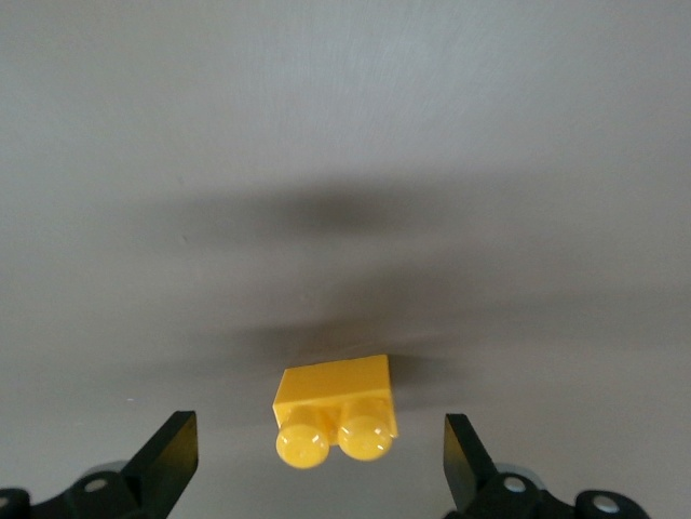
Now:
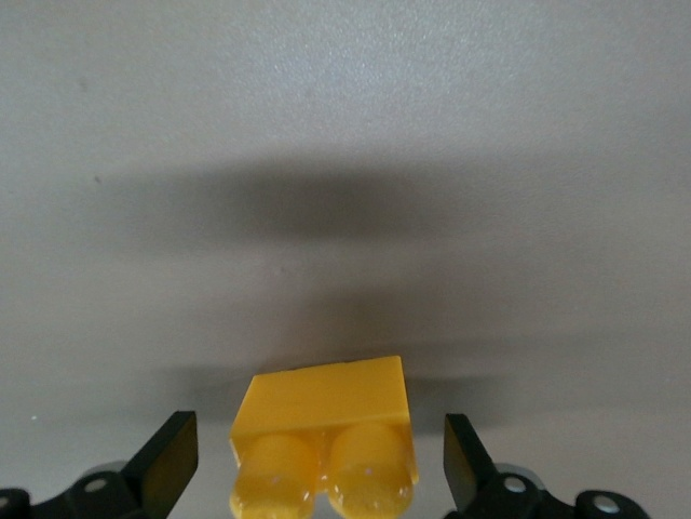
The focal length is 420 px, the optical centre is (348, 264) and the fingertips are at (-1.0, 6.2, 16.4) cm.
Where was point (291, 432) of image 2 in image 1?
[313, 403]
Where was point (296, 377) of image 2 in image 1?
[315, 369]
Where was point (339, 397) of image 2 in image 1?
[345, 382]
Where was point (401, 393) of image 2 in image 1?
[386, 377]
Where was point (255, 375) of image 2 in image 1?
[287, 368]
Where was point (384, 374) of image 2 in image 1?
[375, 366]
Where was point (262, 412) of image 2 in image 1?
[293, 391]
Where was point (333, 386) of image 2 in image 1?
[341, 376]
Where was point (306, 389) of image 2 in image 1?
[322, 378]
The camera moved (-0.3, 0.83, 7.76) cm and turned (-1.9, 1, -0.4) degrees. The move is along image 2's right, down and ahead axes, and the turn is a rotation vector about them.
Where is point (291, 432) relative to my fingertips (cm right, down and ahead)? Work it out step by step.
In image 1: (313, 403)
Lens distortion: small
Without the rotation = (313, 403) rotated by (1.9, -1, 0.4) degrees = (305, 388)
Disparity in y = 388 - 432 = -44 px
Pixels from centre = 388 - 264 = 124 px
Depth = (focal length × move down - pixels from centre × move ahead) / disparity = (420 × 0.83 - 124 × 7.76) / (-44) = (348.6 - 962.24) / (-44) = -613.64 / (-44) = 13.9 cm
Right of the camera = (x - centre x) × depth / focal length = (291 - 348) × 13.9 / 420 = -1.9 cm
Down from the camera = (y - centre y) × depth / focal length = (432 - 264) × 13.9 / 420 = 5.6 cm
Offset = (right, down, depth) - fingertips = (-1.9, 5.6, 13.9) - (-1.0, 6.2, 16.4) = (-0.9, -0.6, -2.5) cm
Would closing now pinch that exact spot? yes
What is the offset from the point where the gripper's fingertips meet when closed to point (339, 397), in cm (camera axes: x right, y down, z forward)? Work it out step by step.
In image 1: (345, 382)
Lens distortion: small
Without the rotation = (345, 382) rotated by (1.9, -1, 0.4) degrees = (337, 367)
Disparity in y = 367 - 397 = -30 px
Pixels from centre = 367 - 264 = 103 px
Depth = (focal length × move down - pixels from centre × move ahead) / disparity = (420 × 0.83 - 103 × 7.76) / (-30) = (348.6 - 799.28) / (-30) = -450.68 / (-30) = 15.0 cm
Right of the camera = (x - centre x) × depth / focal length = (339 - 348) × 15.0 / 420 = -0.3 cm
Down from the camera = (y - centre y) × depth / focal length = (397 - 264) × 15.0 / 420 = 4.8 cm
Offset = (right, down, depth) - fingertips = (-0.3, 4.8, 15.0) - (-1.0, 6.2, 16.4) = (0.7, -1.4, -1.4) cm
Would closing now pinch that exact spot? maybe
